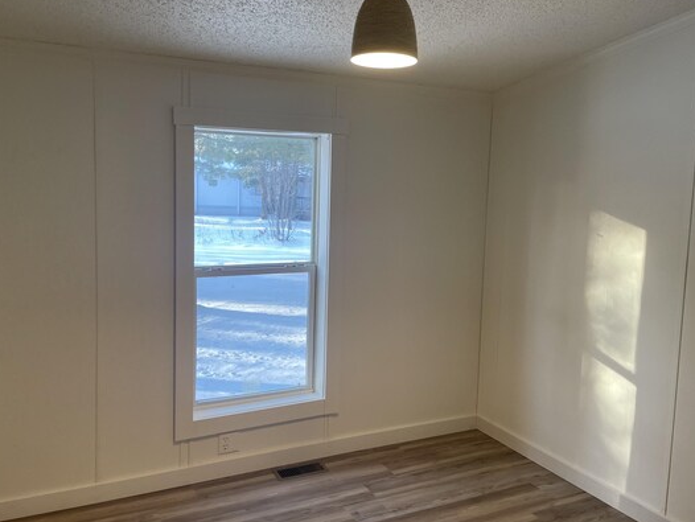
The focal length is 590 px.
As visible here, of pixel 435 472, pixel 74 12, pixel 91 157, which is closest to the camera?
pixel 74 12

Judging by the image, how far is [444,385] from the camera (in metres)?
3.99

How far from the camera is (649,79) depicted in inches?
110

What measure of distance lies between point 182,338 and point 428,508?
1.58 meters

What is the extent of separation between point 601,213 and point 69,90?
9.04 ft

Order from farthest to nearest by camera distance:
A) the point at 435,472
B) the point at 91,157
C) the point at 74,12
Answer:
the point at 435,472 → the point at 91,157 → the point at 74,12

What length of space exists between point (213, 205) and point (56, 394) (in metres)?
1.25

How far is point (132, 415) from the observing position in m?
3.11

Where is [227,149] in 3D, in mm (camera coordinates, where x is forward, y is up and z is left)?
(3277, 621, 669)

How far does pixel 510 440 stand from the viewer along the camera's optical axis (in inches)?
150

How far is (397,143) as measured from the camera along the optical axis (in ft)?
11.9

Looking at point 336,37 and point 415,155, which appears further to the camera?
point 415,155

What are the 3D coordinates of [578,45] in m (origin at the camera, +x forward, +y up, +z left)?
(2.97, 1.10, -1.18)

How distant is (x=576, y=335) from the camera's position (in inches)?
129

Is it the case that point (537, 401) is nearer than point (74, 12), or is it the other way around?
point (74, 12)

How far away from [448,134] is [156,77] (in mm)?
1811

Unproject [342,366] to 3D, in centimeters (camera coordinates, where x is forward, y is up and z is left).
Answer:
(363, -65, 3)

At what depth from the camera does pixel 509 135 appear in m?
3.74

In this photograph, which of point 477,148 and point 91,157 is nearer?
point 91,157

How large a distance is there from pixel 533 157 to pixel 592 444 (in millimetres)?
1680

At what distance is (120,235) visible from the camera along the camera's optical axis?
2991mm

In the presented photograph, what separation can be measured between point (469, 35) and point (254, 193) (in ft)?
4.74

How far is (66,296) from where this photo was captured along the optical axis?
2.90 m
